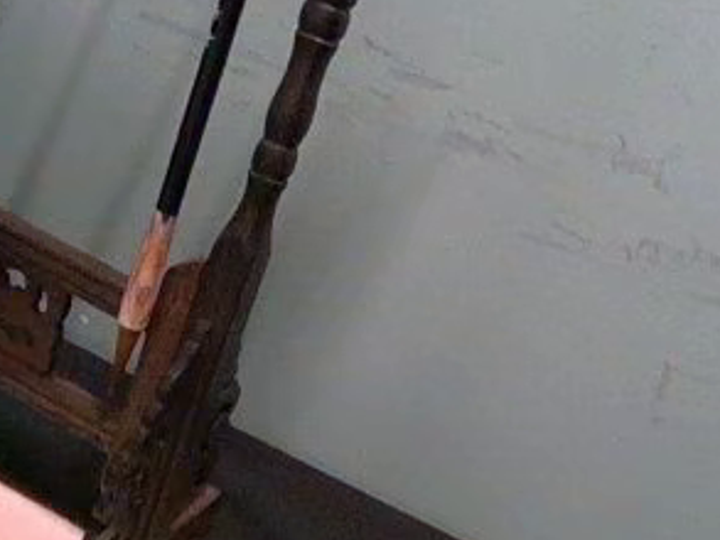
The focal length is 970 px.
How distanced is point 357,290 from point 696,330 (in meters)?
0.139

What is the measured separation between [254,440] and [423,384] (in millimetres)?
85

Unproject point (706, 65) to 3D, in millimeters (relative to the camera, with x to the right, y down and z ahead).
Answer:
(126, -74, 360)

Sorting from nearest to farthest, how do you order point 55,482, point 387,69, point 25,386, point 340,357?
point 25,386 < point 55,482 < point 387,69 < point 340,357

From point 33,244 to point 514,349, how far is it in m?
0.198

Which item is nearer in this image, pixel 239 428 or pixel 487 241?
pixel 487 241

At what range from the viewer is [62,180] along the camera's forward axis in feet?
1.464

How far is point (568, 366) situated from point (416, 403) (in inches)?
2.67

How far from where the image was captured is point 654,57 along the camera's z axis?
36.4cm

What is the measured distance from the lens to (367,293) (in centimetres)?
41.6

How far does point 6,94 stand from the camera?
0.445m

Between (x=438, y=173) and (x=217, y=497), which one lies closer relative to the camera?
(x=217, y=497)

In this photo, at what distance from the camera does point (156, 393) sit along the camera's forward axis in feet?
0.931

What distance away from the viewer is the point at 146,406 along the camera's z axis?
285 mm

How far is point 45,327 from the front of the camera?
31.7 centimetres

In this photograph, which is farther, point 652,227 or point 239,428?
point 239,428

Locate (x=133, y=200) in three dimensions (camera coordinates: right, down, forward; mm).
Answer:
(-101, -31, 439)

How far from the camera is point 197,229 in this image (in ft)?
1.416

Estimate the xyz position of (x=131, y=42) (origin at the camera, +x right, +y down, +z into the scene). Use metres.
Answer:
(-0.097, -0.096, 0.423)

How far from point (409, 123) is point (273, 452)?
159 millimetres

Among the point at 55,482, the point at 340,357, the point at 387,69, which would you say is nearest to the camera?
the point at 55,482

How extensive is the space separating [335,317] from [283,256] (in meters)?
0.035

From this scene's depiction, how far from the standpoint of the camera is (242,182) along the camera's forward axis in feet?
1.381
